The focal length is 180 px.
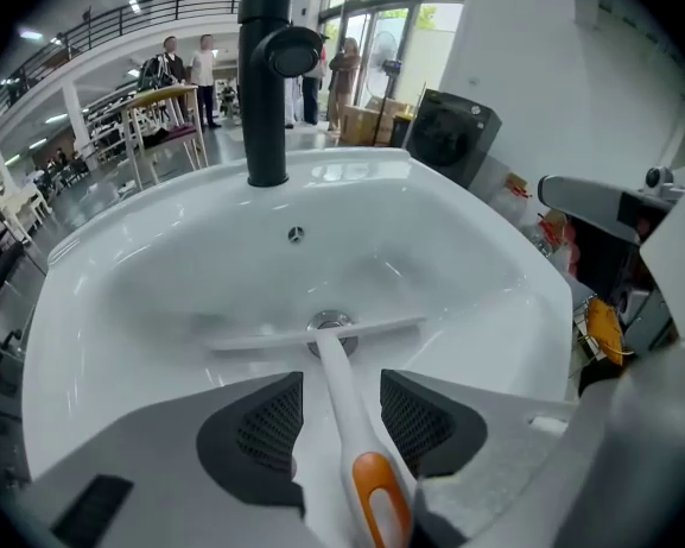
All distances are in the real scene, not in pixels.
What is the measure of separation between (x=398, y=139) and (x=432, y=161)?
32.86 inches

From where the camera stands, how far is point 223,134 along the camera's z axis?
2047 millimetres

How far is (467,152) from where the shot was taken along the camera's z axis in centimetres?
109.7

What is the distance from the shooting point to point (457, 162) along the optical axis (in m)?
1.193

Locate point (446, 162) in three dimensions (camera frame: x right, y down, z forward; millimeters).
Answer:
(874, -951, 1262)

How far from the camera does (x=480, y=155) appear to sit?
3.830 feet

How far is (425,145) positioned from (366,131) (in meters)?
1.042

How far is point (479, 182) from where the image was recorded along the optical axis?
59.51 inches

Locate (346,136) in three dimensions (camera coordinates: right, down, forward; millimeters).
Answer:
(45, -1935, 2190)

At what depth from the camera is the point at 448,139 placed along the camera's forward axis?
45.31 inches

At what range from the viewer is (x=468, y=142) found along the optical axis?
1047mm

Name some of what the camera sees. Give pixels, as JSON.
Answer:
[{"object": "orange grip", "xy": [375, 511]}]

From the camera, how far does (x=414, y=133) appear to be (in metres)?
1.327

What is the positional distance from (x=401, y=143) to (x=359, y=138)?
557 mm
